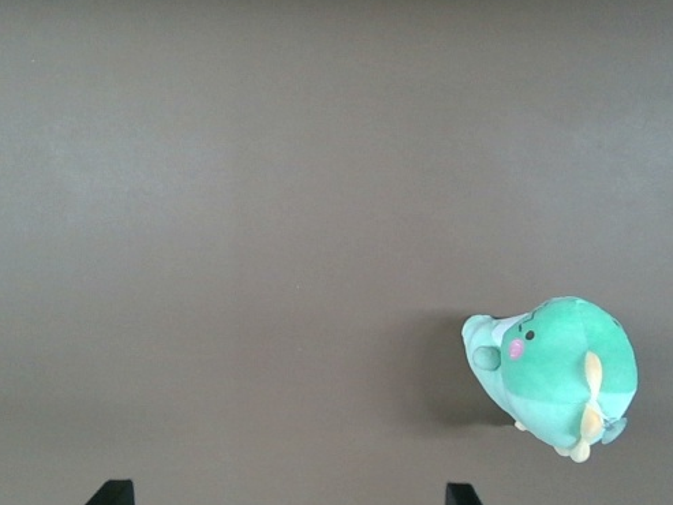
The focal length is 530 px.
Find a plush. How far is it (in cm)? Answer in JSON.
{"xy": [554, 363], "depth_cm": 40.6}
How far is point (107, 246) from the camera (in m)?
0.580
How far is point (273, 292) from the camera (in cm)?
58.0
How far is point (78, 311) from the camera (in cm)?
59.1
